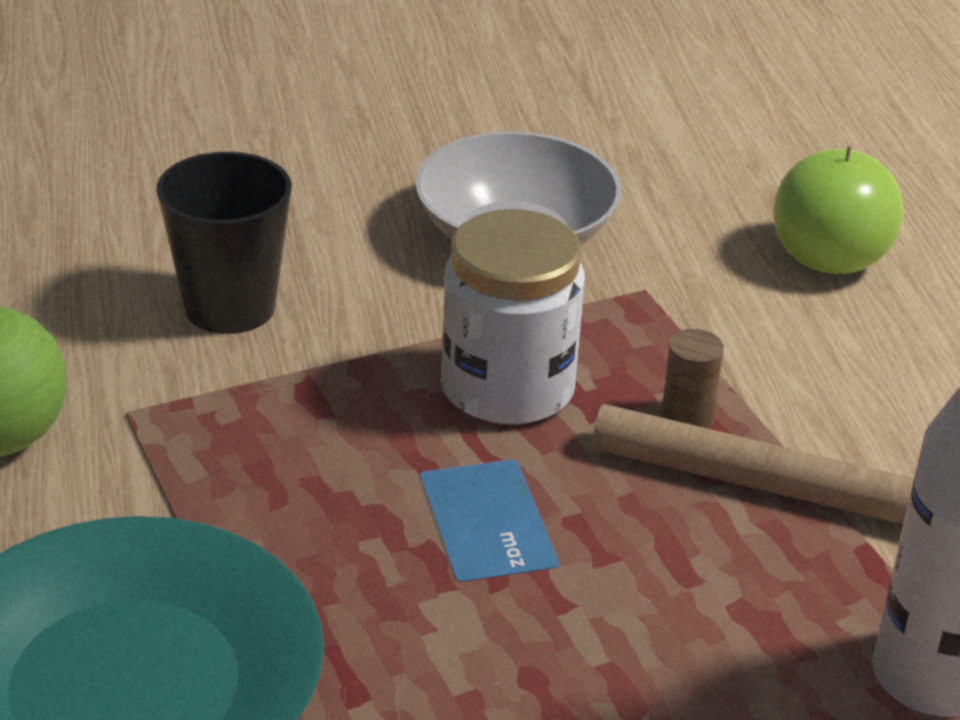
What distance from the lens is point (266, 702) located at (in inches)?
34.72

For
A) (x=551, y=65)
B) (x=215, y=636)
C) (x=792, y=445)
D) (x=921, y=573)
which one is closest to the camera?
(x=921, y=573)

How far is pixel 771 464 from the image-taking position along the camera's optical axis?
3.332ft

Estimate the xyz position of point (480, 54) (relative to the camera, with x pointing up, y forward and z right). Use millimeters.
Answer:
(224, 1415, 0)

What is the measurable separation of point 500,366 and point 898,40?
0.57 m

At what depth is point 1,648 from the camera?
90.9 centimetres

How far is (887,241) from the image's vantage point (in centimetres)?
117.4

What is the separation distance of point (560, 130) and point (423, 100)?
0.333 ft

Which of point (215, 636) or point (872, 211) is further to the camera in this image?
point (872, 211)

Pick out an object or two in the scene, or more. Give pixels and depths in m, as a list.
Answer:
- jar (512, 316): 1.017 m
- cup (226, 251): 1.084 m

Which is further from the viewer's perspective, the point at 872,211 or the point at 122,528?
the point at 872,211

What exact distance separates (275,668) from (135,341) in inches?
11.39

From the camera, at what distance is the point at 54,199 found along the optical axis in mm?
1237

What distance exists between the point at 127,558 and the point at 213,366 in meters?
0.18

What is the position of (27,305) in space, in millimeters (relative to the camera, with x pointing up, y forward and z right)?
(32, 1144, -268)

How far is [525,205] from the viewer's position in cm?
124.6

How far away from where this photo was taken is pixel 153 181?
125.9 cm

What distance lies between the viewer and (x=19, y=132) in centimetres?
130.1
